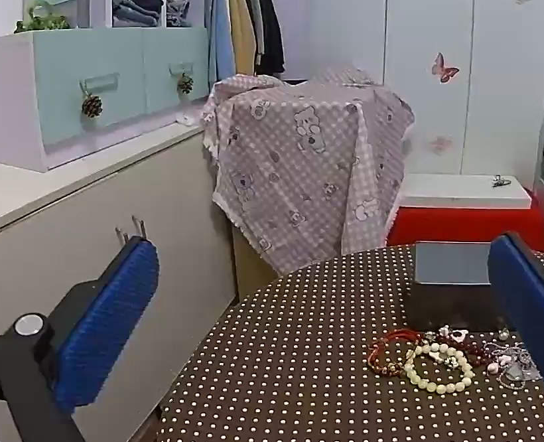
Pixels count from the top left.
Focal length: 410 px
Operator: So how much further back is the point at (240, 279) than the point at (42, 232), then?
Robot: 81 cm.
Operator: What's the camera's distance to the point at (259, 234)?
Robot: 133 cm.
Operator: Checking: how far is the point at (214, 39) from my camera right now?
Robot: 129 cm.
